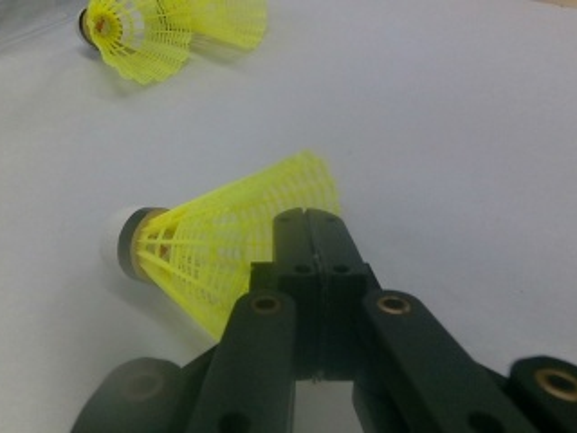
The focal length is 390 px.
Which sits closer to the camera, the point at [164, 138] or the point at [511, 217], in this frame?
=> The point at [511, 217]
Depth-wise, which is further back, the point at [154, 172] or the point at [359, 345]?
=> The point at [154, 172]
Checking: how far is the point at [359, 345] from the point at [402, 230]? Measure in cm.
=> 9.0 centimeters
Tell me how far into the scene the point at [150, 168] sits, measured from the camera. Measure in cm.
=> 18.6 centimeters
